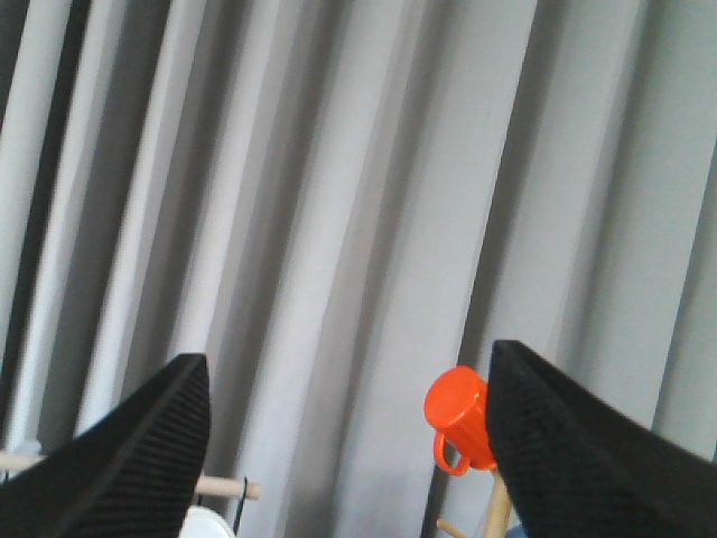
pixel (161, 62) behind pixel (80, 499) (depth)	20.0 inches.
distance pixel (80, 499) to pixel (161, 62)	22.8 inches.
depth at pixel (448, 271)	26.2 inches.
